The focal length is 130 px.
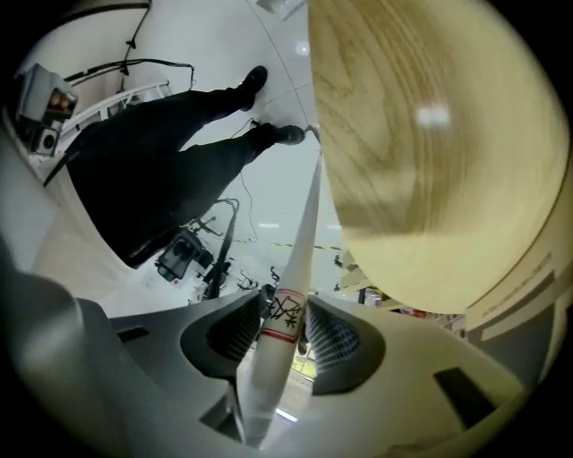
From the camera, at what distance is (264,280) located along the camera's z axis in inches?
118.03

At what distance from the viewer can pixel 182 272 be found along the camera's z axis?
6.415 feet

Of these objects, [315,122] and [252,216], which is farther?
[252,216]

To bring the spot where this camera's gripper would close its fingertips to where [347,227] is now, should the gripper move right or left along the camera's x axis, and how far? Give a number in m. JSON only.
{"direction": "right", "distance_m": 0.075}

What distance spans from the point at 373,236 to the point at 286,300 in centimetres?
10.6

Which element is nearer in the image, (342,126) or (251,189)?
(342,126)

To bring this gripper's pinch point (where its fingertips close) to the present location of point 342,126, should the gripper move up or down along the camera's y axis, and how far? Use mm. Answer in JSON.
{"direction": "up", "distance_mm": 120}

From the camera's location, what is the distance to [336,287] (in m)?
1.80

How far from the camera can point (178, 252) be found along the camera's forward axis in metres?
1.99

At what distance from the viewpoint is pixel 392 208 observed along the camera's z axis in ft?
0.31

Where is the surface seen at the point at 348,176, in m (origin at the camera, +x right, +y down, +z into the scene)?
(0.052, -0.040, 0.095)

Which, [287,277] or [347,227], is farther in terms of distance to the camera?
[347,227]

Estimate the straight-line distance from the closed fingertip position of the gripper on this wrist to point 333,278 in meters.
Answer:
1.84

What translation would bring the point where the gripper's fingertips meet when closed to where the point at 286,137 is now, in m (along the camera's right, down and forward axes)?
(0.037, -0.550, 0.555)

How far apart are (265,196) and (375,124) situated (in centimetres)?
112.1

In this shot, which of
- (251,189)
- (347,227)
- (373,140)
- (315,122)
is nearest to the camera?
(373,140)

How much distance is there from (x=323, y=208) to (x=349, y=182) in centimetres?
93.4

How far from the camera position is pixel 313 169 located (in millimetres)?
803

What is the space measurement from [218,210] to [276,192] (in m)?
0.97

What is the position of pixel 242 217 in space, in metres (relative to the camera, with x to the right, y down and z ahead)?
(-0.461, -0.115, 1.545)

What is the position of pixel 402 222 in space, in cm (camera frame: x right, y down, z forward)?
(10.8, -0.5, 9.7)

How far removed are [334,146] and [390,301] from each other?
0.91 m

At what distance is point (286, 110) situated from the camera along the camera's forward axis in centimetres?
60.3

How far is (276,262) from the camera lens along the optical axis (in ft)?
6.68

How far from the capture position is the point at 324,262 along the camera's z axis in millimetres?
1494

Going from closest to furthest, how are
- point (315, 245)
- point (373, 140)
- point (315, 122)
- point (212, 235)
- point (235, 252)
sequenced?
point (373, 140), point (315, 122), point (315, 245), point (212, 235), point (235, 252)

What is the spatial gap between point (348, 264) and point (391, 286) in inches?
21.70
